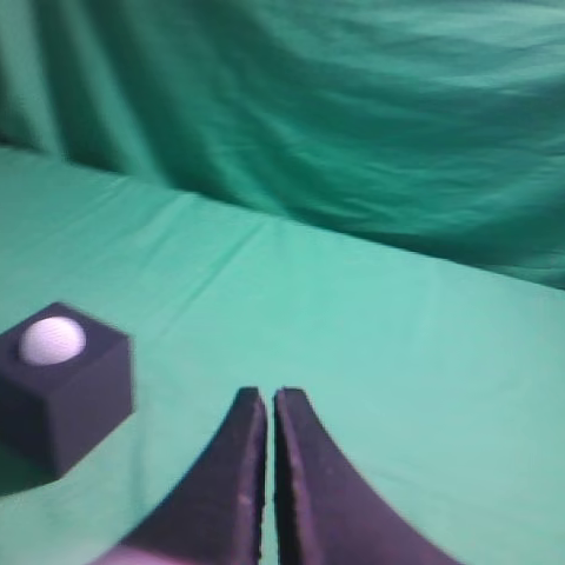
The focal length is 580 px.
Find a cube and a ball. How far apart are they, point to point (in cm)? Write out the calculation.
Cube: pixel (57, 394), depth ≈ 38.9 cm
Ball: pixel (52, 339), depth ≈ 41.3 cm
Gap in the image plane ≈ 3.6 cm
Depth gap = 41.3 - 38.9 = 2.4 cm
Straight-line distance = √(gap in the image plane² + depth gap²) = √(3.6² + 2.4²) = 4.3 cm
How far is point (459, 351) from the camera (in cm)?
58.0
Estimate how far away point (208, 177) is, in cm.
85.8
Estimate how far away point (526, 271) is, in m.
0.723
